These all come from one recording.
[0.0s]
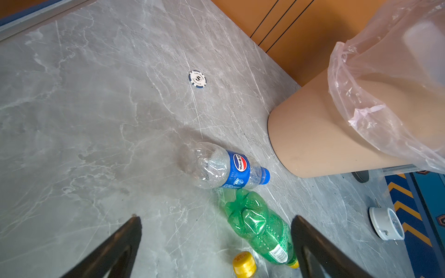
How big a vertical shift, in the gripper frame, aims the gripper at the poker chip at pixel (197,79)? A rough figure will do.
It's 0.04 m up.
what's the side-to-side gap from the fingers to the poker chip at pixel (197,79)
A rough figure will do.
My estimate is 0.04 m left.
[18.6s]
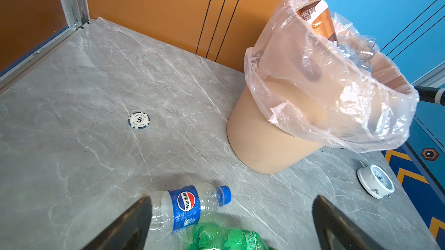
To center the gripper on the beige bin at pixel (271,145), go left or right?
That's right.
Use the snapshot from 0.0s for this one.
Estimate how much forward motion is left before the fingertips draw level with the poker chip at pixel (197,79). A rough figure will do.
It's 0.28 m.
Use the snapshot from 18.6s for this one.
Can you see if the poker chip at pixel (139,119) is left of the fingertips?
Yes.
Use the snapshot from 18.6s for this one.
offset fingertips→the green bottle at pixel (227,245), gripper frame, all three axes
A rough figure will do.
Estimate: 0.01 m left, 0.17 m down and 0.07 m forward.
